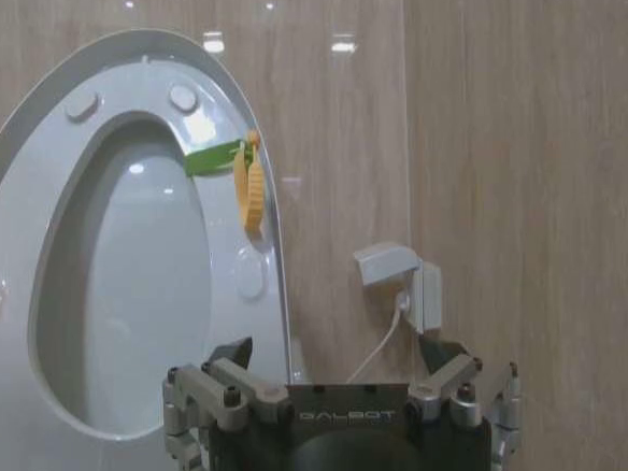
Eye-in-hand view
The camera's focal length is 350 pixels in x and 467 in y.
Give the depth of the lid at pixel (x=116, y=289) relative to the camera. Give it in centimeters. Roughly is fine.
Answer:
Around 47 centimeters
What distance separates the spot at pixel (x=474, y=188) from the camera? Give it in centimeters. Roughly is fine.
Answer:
Around 53 centimeters
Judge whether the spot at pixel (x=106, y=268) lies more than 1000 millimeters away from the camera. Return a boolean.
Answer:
False
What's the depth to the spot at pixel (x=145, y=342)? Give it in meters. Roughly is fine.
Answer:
Around 0.47 meters
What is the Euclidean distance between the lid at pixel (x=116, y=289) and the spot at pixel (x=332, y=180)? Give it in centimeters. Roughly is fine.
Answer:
Around 48 centimeters
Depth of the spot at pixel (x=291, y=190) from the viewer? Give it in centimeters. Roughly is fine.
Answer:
Around 80 centimeters
